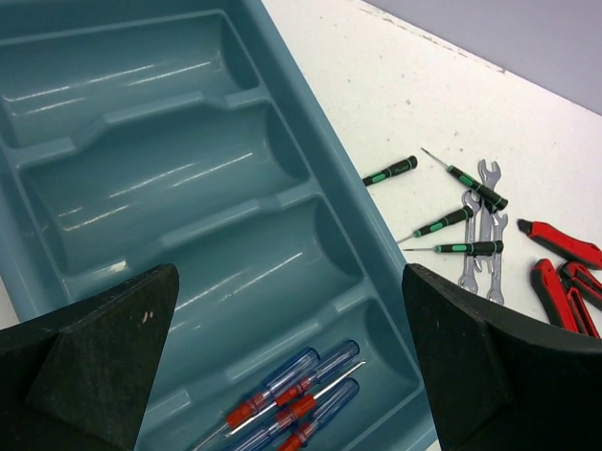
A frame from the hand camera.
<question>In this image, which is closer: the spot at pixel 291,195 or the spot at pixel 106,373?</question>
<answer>the spot at pixel 106,373</answer>
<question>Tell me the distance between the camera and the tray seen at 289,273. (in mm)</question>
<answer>404 mm</answer>
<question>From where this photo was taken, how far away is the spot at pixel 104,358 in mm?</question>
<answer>96 mm</answer>
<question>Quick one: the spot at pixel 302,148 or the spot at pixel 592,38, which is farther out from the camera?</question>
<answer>the spot at pixel 592,38</answer>
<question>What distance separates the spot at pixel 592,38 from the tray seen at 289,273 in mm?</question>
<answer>615 mm</answer>
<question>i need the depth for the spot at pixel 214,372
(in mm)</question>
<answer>300 mm</answer>
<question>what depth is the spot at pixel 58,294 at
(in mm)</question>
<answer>268 mm</answer>
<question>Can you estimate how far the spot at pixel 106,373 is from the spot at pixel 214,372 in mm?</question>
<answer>220 mm</answer>
